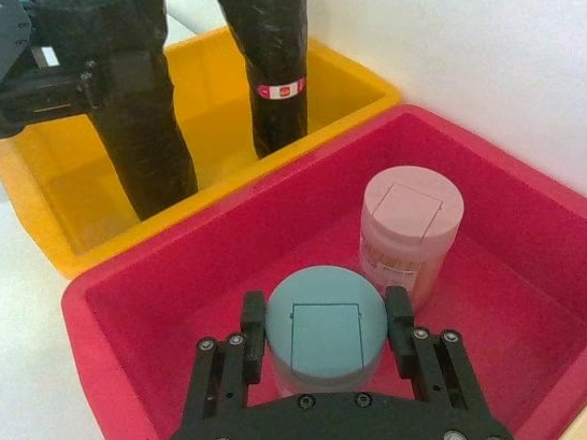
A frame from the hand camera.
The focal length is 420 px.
How far away from the viewer does the surface at x=495, y=141 sit?
(A) 14.3 cm
(B) 25.6 cm
(B)
How far away from the viewer does the surface at x=574, y=97 sit?
(A) 11.2 cm
(B) 37.9 cm
(C) 20.7 cm
(D) 6.1 cm
(C)
How far away from the viewer does the surface at x=104, y=296 sit?
(A) 5.3 cm
(B) 20.7 cm
(C) 10.5 cm
(B)
How far away from the viewer does the surface at x=549, y=417 sit?
(A) 14.9 cm
(B) 29.2 cm
(C) 57.3 cm
(D) 112.6 cm
(A)
How far away from the viewer does the surface at x=261, y=228 sit?
(A) 13.1 cm
(B) 6.8 cm
(C) 49.0 cm
(D) 25.3 cm
(D)
How far away from the viewer does the surface at x=577, y=346 sit?
(A) 12.8 cm
(B) 19.7 cm
(B)
